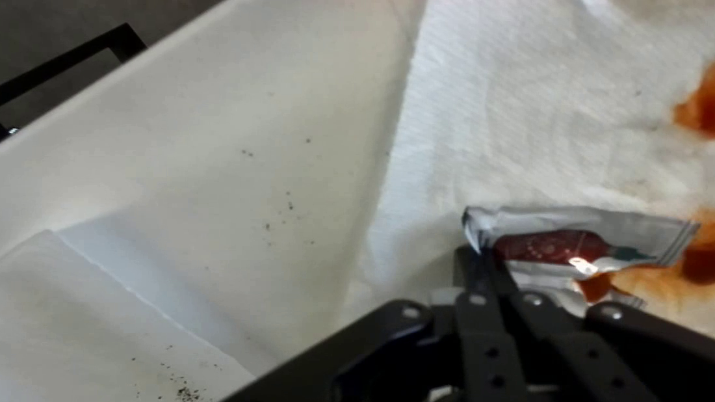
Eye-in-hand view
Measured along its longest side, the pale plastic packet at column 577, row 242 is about 0.072m.
